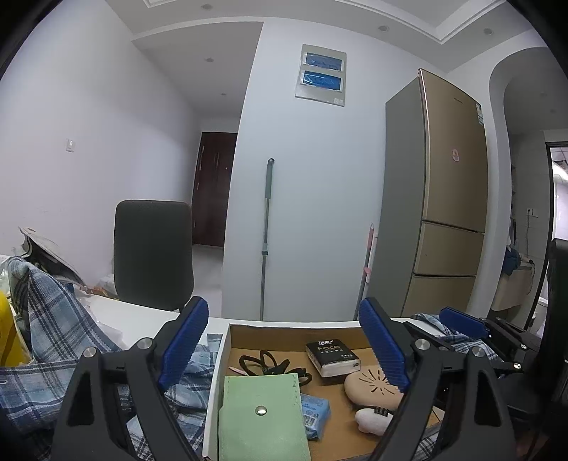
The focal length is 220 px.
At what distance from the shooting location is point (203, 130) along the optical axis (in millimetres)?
3608

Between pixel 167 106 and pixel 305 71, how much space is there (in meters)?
2.063

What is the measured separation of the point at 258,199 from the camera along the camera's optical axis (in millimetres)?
1278

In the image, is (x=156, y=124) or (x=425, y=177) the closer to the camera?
(x=425, y=177)

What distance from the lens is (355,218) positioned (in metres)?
1.319

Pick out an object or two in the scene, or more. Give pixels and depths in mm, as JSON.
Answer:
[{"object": "green pouch", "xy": [263, 415], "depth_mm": 138}, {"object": "cardboard box", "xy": [295, 330], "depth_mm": 267}]

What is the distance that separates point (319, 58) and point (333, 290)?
1630 mm

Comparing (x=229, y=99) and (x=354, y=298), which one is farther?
(x=229, y=99)

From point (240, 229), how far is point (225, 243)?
124mm

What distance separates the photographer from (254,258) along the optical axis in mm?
1327

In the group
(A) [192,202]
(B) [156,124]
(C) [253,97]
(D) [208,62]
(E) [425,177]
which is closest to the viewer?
(E) [425,177]

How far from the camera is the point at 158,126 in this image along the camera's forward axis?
2148 mm

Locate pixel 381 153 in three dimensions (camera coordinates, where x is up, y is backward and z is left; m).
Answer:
(0.570, -1.258, -0.648)

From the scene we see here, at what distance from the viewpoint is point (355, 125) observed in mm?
1228

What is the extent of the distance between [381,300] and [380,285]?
0.095m

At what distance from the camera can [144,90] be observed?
61.93 inches

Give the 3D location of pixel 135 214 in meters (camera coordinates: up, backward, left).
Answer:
(0.098, -0.720, 0.590)

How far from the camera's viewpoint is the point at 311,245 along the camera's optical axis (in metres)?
1.333
